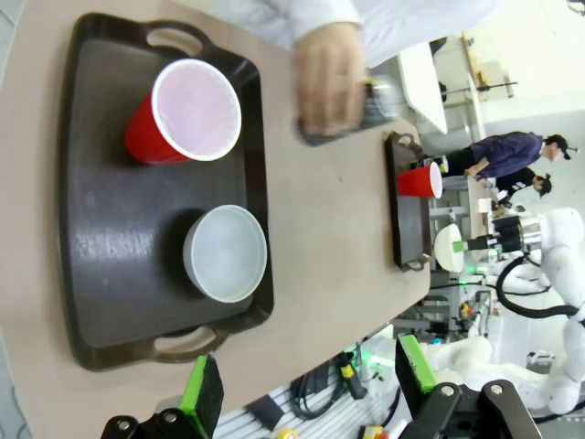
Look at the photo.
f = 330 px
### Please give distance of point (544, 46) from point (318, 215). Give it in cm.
508.8 cm

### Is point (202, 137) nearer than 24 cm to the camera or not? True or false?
False

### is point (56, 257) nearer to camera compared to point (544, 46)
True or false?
True

